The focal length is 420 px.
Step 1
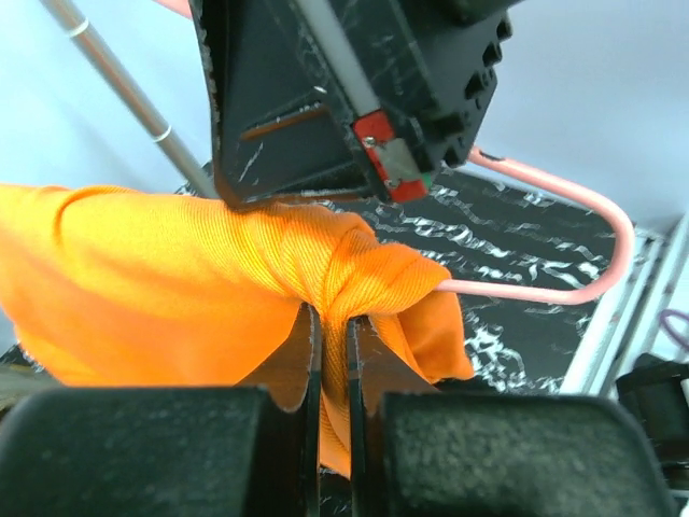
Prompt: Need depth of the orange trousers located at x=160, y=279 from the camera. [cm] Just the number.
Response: 17.0

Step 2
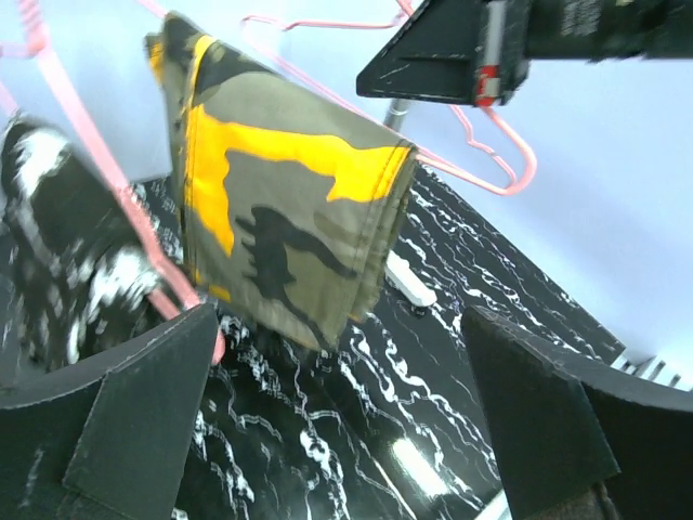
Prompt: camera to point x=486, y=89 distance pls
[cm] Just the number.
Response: 21.9

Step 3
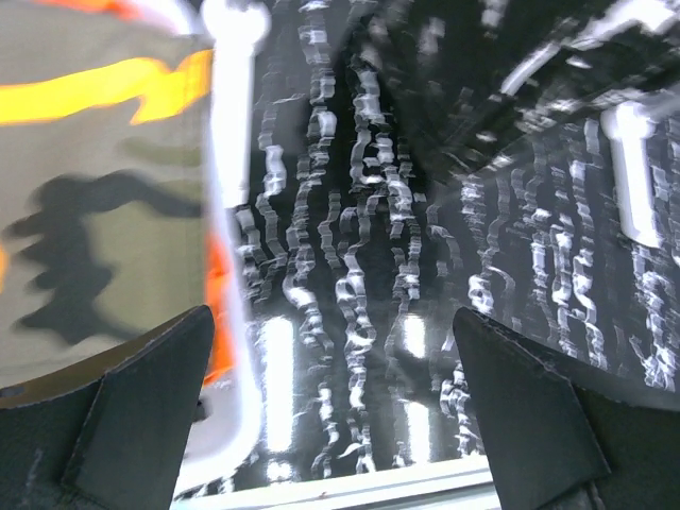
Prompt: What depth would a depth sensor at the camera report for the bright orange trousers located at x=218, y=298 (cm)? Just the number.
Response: 27.8

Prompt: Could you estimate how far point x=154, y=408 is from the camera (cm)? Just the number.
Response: 9.9

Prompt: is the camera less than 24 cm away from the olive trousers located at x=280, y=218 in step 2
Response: no

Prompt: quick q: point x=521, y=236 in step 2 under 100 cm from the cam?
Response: yes

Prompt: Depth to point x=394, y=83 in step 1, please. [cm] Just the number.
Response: 7.3

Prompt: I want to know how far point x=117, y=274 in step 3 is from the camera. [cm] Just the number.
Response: 24.0

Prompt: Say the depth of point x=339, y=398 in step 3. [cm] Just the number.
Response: 41.3

